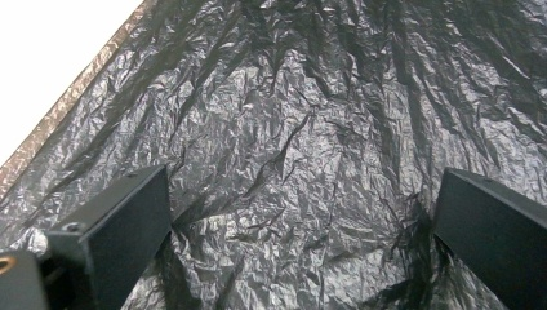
Input: What's the distance to point (89, 89) from the camera position?
Output: 11.8 cm
Input: When you look at this picture and think about how far things are from the camera, which would you say is nearer, point (88, 88) or point (208, 231)?
Output: point (208, 231)
Input: How much farther from the camera is point (378, 17) than point (332, 187)?
Output: 3.9 cm
Input: Of point (227, 140) and point (92, 220), which lies nearer to the camera?
Output: point (92, 220)
